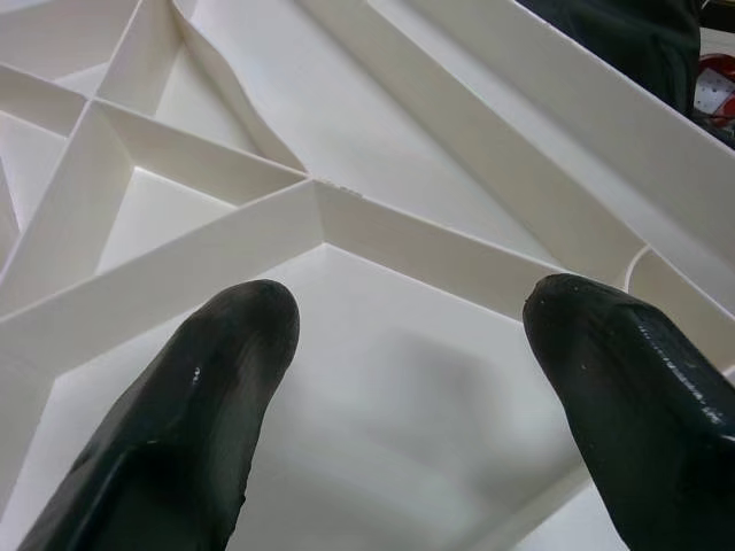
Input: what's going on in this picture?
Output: two dark gripper fingers are held over a white surface divided by raised ridges into angular sections, with some dark material and a bit of red in the top right corner.
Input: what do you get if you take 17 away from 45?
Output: 45 minus 17 is 28.
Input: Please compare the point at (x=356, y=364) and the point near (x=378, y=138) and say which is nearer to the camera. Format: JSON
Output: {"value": "point at (x=356, y=364)"}
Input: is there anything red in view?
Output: yes, in the top right
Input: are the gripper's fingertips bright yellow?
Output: no, they're black or very dark
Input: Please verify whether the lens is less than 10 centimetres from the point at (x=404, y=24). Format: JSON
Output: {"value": false}
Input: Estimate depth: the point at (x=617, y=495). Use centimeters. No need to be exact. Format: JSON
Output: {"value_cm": 7}
